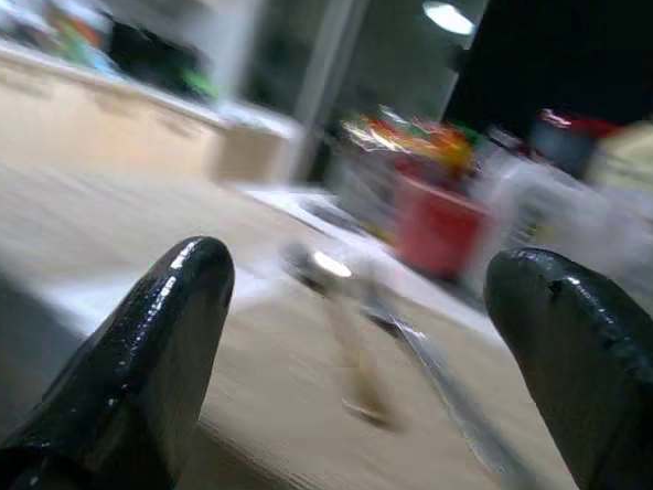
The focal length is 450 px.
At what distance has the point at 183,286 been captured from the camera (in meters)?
0.074

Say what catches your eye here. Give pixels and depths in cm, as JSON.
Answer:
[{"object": "spoon", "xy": [341, 311], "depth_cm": 26.1}]

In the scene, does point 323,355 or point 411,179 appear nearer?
point 323,355

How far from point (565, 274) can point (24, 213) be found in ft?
0.884

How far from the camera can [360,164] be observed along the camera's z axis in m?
0.513

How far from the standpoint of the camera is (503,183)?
1.234 feet

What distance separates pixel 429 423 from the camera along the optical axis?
180 millimetres

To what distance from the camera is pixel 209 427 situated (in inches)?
5.38

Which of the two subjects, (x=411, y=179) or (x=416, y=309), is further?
(x=411, y=179)

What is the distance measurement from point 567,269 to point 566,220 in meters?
0.342

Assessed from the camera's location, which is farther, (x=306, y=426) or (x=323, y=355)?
(x=323, y=355)

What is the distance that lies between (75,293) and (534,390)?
17.5cm

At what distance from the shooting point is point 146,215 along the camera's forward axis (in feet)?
1.020

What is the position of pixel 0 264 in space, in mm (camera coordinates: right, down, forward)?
(-138, 8, 186)

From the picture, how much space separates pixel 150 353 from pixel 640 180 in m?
0.429

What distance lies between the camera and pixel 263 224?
0.392 metres

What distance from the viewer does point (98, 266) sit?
214 mm

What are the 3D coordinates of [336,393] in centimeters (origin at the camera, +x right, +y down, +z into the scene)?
(0.4, 5.9, 17.8)
